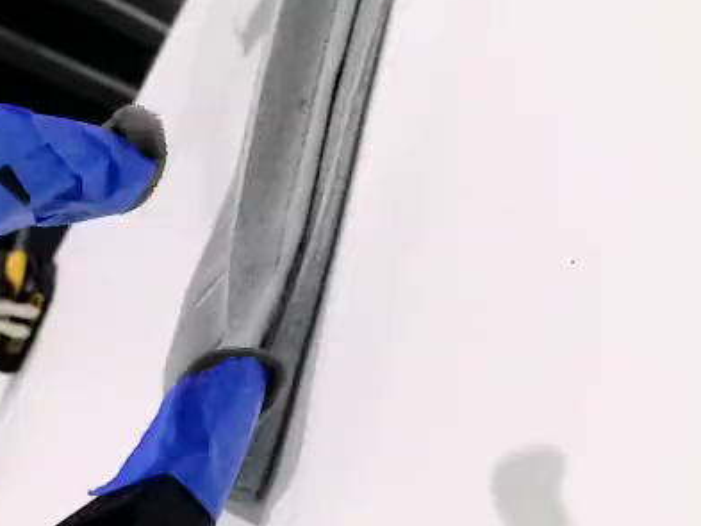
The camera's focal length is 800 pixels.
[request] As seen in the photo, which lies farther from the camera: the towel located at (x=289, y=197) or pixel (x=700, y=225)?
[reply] The towel located at (x=289, y=197)
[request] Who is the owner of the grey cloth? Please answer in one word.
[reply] Unknown
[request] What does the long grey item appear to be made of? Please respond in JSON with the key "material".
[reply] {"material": "fabric"}
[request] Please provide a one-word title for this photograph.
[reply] Folding
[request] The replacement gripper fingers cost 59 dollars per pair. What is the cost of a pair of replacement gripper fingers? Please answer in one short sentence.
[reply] A pair of replacement gripper fingers costs 59 dollars.
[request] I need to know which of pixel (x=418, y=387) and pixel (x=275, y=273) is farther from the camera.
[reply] Pixel (x=275, y=273)
